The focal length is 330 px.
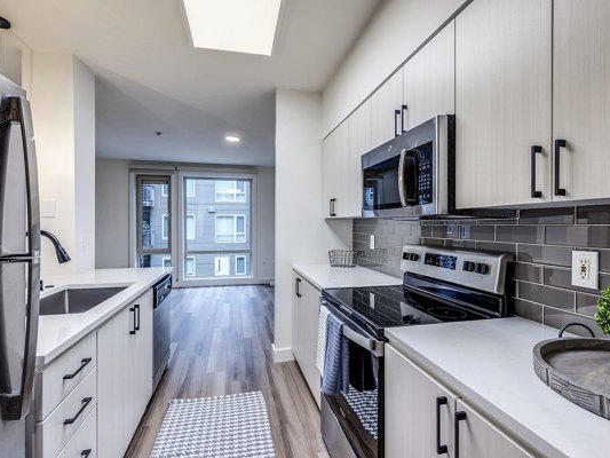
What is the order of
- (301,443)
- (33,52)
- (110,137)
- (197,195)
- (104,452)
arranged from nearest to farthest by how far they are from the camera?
1. (104,452)
2. (301,443)
3. (33,52)
4. (110,137)
5. (197,195)

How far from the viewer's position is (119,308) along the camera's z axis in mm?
1568

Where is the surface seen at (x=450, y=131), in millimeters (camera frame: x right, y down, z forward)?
(561, -378, 1270)

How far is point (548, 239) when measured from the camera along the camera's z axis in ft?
3.90

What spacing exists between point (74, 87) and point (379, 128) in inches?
87.6

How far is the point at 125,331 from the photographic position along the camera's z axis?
1.70 meters

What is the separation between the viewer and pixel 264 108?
3485mm

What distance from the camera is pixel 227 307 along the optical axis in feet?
16.2

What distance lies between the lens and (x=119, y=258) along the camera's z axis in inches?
246

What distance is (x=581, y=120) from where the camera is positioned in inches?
31.3

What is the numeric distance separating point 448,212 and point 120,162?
6.47 metres

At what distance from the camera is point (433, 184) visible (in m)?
1.29

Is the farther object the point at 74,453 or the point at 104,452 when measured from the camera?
the point at 104,452

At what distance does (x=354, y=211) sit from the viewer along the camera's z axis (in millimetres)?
2288

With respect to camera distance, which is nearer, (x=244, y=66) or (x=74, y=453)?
(x=74, y=453)

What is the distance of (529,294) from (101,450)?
6.15 ft

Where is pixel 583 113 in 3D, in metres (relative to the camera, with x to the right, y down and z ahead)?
(0.67, -0.28, 0.79)

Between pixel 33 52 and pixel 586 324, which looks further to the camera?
pixel 33 52

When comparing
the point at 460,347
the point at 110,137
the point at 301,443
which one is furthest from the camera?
the point at 110,137

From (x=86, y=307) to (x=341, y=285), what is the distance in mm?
1579

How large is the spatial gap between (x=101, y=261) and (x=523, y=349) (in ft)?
22.9

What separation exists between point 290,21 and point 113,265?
588cm

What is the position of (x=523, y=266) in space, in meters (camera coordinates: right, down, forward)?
(0.86, 0.15, 1.29)
